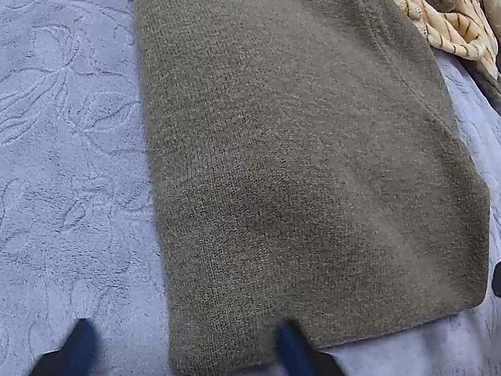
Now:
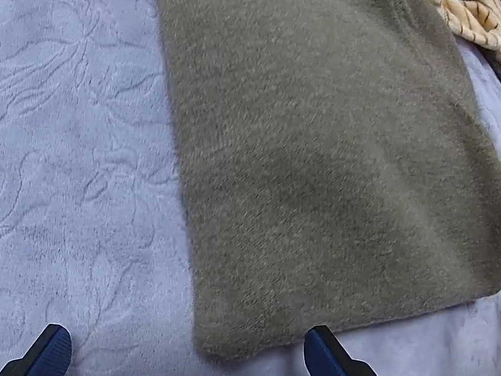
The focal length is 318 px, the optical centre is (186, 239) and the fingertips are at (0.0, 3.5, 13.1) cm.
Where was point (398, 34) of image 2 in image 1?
[374, 52]
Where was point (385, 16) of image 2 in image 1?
[361, 35]
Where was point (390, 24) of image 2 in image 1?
[365, 43]
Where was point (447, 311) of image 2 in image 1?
[426, 326]
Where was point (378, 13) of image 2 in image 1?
[354, 32]
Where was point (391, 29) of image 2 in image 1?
[367, 47]
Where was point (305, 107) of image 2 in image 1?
[271, 134]
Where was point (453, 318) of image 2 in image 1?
[434, 332]
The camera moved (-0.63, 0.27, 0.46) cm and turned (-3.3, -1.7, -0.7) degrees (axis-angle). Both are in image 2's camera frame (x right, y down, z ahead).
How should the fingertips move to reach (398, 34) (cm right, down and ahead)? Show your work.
In image 1: (374, 52)
Lens distortion: too large to triangulate
Depth ≈ 13.6 cm
Right of the camera ≈ 13.5 cm
Down from the camera ≈ -13.1 cm
Offset = (right, down, depth) - fingertips = (13.5, -13.1, 13.6) - (0.0, 3.5, 13.1) = (13.5, -16.6, 0.5) cm
If I closed now, would that point be between the fingertips? no
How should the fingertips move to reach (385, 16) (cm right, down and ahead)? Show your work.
In image 1: (361, 35)
Lens distortion: too large to triangulate
Depth ≈ 13.6 cm
Right of the camera ≈ 12.9 cm
Down from the camera ≈ -14.4 cm
Offset = (right, down, depth) - fingertips = (12.9, -14.4, 13.6) - (0.0, 3.5, 13.1) = (12.9, -17.9, 0.5) cm
If I closed now, would that point be between the fingertips? no
